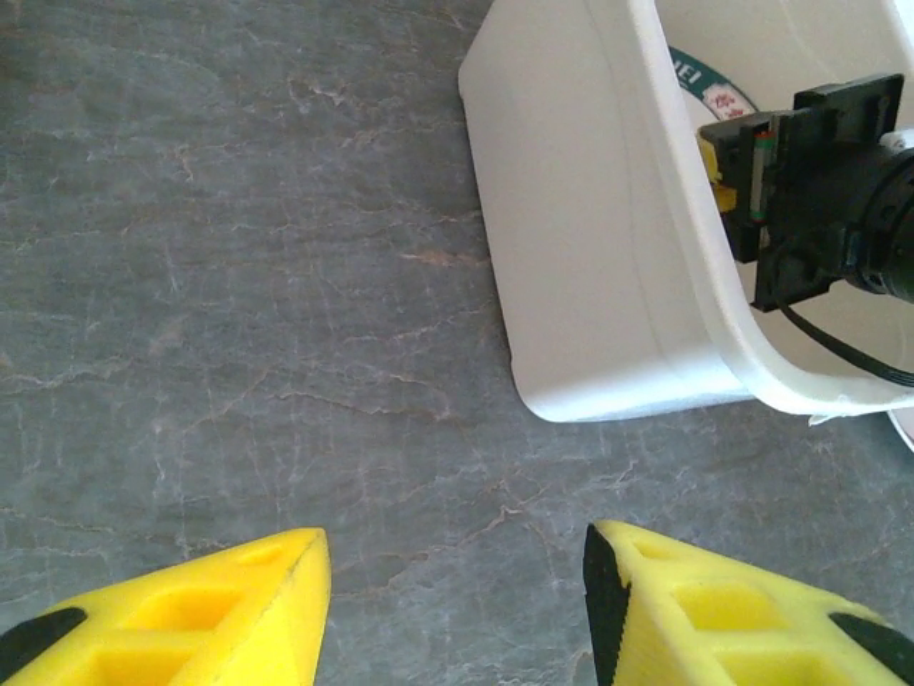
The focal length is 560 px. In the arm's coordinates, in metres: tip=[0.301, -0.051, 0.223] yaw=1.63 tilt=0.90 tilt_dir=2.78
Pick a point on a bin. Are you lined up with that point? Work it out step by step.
Bin: pixel (571, 257)
Spot straight below the gripper: (264, 547)
Gap right in the picture ≈ 0.127 m
Gap up in the picture ≈ 0.143 m
Picture right, in the arm's axes = (cos(yaw), sin(yaw)) = (cos(1.63), sin(1.63)) = (-0.059, 0.998)
Picture up, in the arm's axes = (-sin(yaw), cos(yaw)) = (-0.998, -0.059)
Move = gap right · picture right + gap up · picture up = 0.127 · (-0.059, 0.998) + 0.143 · (-0.998, -0.059) = (-0.150, 0.118) m
New position = tip + move = (0.301, -0.051) + (-0.150, 0.118) = (0.151, 0.067) m
Length of the move = √((-0.150)² + 0.118²) = 0.191 m
Lined up (within 0.02 m)? 0.191 ≥ 0.02, so no
